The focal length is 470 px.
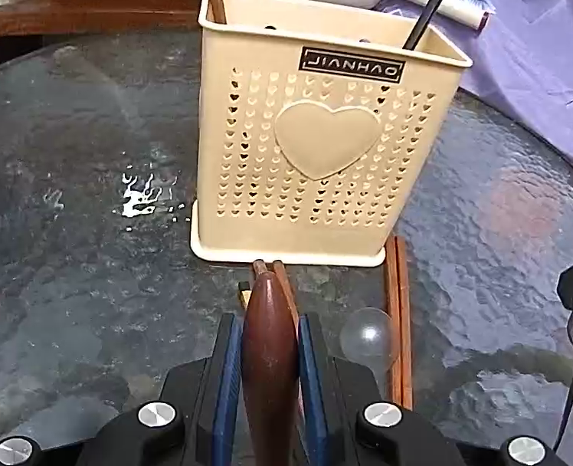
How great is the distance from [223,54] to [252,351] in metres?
0.147

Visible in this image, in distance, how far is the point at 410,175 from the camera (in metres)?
0.274

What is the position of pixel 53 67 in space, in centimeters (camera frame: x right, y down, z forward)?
(-27.4, -19.1, 47.9)

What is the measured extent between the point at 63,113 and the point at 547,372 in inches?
18.38

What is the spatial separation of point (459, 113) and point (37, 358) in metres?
0.536

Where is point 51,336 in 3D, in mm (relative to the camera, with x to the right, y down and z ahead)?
(-132, 60, 238)

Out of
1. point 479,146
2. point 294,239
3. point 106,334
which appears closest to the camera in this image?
point 106,334

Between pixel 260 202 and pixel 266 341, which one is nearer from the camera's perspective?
pixel 266 341

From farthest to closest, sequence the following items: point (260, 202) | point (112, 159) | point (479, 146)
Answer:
point (479, 146) → point (112, 159) → point (260, 202)

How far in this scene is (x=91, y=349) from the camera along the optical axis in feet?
0.783

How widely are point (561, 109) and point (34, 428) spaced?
83.6 centimetres

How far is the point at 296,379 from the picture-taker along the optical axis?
0.116 meters

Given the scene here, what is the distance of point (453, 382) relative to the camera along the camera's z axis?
0.264m

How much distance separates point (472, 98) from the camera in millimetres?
613

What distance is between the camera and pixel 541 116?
689mm

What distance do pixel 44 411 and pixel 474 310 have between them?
0.917 ft

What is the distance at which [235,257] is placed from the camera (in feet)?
0.992

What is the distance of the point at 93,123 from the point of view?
0.402 m

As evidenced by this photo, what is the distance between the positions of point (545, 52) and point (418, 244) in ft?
2.230

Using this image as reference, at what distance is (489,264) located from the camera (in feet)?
1.156

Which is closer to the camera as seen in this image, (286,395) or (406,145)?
(286,395)

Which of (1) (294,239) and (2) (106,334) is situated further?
(1) (294,239)

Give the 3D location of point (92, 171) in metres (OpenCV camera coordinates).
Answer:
(-0.156, -0.048, 0.352)
